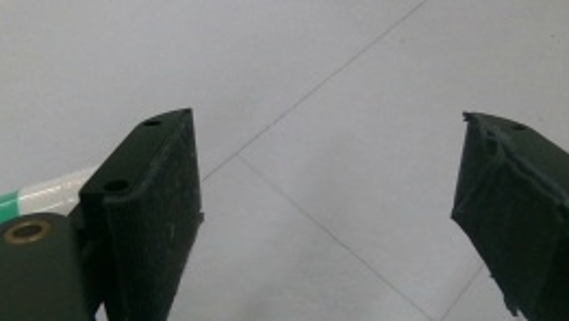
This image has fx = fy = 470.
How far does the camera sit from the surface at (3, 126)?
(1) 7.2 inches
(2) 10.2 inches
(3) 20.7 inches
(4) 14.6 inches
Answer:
(1) 7.2 inches
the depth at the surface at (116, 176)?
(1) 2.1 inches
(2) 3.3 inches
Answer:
(2) 3.3 inches
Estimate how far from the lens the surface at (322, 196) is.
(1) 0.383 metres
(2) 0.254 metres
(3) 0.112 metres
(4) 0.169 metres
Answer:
(4) 0.169 metres
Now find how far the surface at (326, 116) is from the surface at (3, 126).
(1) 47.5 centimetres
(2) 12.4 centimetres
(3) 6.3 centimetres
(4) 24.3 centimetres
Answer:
(2) 12.4 centimetres
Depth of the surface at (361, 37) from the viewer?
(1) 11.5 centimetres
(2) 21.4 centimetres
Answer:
(2) 21.4 centimetres
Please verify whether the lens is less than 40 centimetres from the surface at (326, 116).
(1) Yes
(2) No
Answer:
(1) Yes
